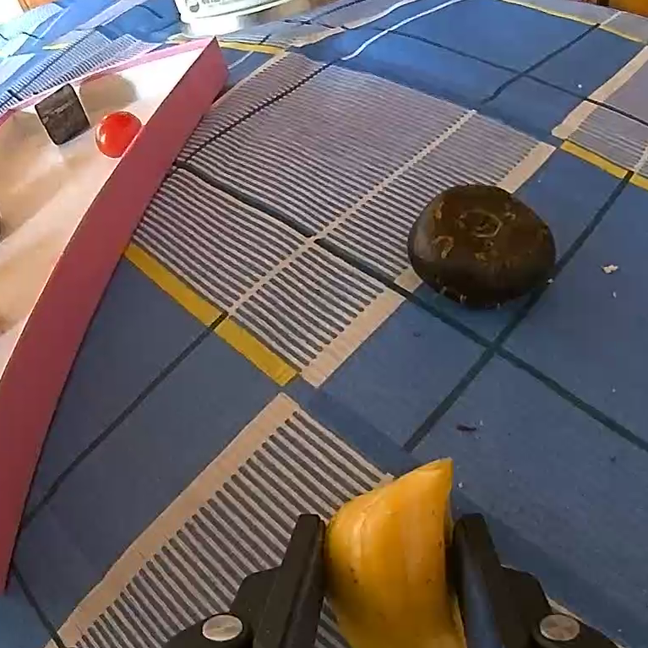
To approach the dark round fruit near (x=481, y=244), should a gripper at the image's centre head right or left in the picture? Right.
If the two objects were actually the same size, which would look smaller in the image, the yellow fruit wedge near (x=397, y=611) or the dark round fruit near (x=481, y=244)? The dark round fruit.
